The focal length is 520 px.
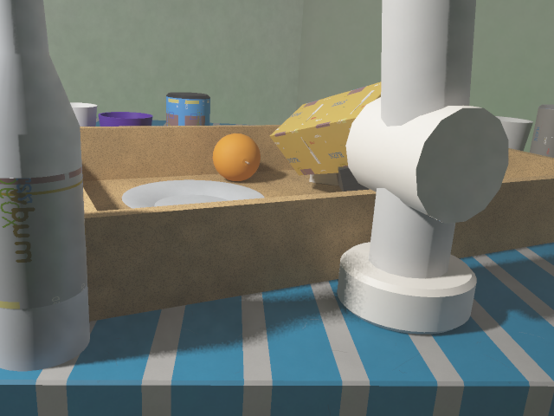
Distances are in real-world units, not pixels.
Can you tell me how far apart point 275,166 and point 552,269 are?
448mm

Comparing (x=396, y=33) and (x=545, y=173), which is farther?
(x=545, y=173)

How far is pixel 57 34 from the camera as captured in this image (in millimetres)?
2602

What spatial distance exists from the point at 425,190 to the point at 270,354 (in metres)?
0.15

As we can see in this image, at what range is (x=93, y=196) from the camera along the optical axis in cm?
64.4

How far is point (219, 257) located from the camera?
15.54 inches

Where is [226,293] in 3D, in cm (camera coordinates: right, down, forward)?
(-3.9, 6.6, 40.7)

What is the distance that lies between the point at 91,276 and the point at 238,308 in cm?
10.8

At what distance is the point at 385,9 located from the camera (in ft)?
1.14

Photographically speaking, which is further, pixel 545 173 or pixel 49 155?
pixel 545 173

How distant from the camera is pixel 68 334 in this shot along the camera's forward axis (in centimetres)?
31.2

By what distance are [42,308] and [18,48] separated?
142 mm

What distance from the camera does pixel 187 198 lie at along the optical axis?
643mm

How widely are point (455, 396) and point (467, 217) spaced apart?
11.8cm

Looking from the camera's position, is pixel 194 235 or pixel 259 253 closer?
pixel 194 235

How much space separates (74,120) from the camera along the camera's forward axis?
294mm

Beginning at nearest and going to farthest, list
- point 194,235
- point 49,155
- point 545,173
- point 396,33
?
point 49,155, point 396,33, point 194,235, point 545,173

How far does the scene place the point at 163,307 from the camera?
15.14 inches

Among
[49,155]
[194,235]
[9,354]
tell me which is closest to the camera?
[49,155]

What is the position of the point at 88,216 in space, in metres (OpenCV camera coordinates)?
(-0.124, 0.005, 0.345)

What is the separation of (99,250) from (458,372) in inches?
9.68

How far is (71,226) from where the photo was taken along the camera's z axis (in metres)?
0.30

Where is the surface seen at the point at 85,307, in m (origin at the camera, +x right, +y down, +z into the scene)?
(-0.119, 0.062, 0.324)
